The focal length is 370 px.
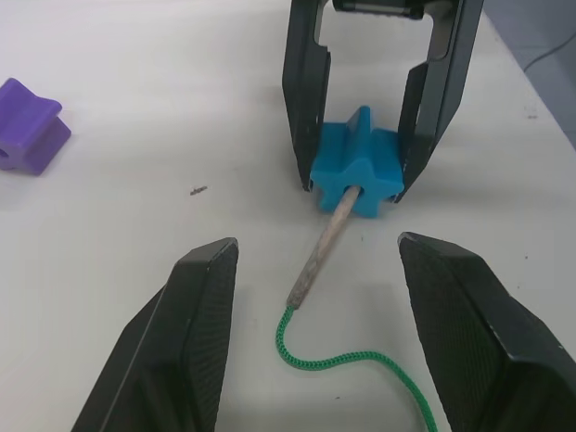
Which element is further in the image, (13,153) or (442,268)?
(13,153)

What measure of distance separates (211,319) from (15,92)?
0.145 m

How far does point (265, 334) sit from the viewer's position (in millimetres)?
111

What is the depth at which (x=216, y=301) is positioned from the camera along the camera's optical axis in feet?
0.246

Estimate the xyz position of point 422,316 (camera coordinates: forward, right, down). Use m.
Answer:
(0.085, 0.031, 0.023)

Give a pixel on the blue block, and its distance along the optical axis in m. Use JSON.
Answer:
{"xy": [356, 173], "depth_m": 0.119}

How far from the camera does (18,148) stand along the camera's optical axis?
14.4cm

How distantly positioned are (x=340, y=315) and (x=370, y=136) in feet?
0.197

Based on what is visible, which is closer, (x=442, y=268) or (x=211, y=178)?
(x=442, y=268)

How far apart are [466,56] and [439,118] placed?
1.9 cm

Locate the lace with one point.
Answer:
(346,359)

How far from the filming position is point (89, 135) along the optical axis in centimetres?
17.1

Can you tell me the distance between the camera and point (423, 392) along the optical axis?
98 mm

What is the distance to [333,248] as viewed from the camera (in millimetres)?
126

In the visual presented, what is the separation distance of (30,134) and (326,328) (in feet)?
0.457

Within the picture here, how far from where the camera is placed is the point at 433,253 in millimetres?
79

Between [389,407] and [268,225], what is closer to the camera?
[389,407]

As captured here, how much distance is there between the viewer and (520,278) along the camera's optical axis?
117mm

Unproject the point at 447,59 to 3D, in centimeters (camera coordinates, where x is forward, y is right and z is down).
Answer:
(11.0, 4.8, -4.7)
